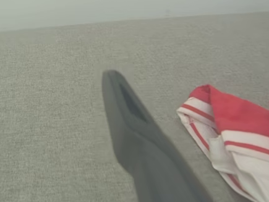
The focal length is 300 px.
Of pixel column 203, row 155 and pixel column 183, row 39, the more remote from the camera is pixel column 183, row 39.
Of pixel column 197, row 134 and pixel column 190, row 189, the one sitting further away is pixel column 197, row 134.
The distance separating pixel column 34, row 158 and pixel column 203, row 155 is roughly 13.8 centimeters.
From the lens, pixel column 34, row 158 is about 24.8 centimeters away.
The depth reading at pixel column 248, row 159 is 24.2 centimeters.
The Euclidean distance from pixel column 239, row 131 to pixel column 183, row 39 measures 20.9 centimeters.
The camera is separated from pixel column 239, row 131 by 25.4 centimeters.
